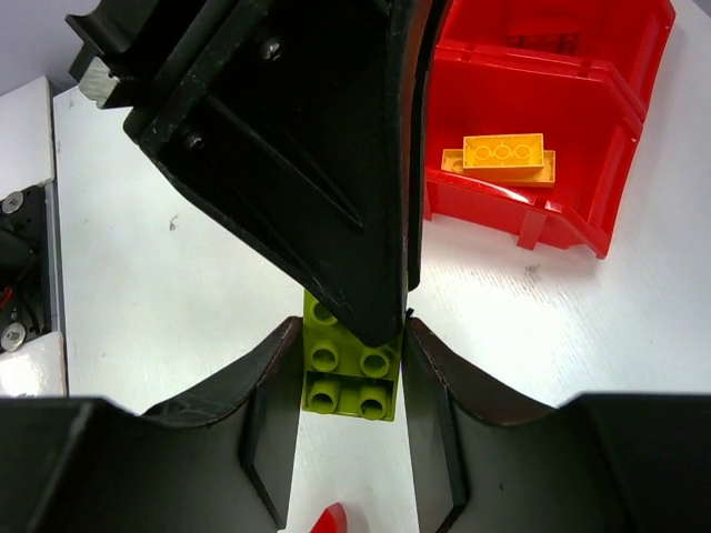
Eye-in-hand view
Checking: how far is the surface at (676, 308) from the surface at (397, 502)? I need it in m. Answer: Roughly 0.252 metres
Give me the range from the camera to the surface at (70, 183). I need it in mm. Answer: Roughly 527 millimetres
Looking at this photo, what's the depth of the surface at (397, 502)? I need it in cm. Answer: Roughly 31.9 centimetres
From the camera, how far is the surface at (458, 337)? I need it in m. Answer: Roughly 0.352 metres
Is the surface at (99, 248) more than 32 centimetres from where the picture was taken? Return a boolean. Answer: True
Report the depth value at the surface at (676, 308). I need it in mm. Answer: Roughly 322 millimetres
